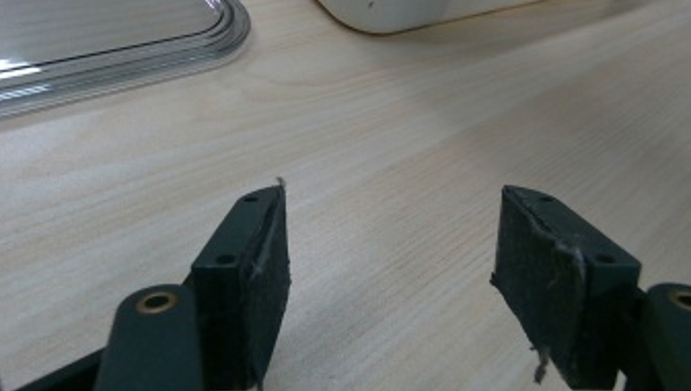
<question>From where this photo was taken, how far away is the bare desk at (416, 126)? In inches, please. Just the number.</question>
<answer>7.5</answer>
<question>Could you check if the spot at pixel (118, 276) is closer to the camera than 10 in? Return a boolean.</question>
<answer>True</answer>
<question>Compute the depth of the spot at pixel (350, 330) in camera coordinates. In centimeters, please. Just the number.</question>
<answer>13.0</answer>
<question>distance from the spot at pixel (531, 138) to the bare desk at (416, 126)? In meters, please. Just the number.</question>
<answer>0.058</answer>
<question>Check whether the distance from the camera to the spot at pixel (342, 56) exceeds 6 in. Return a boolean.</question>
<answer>True</answer>
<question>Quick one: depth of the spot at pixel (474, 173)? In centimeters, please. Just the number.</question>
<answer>18.1</answer>
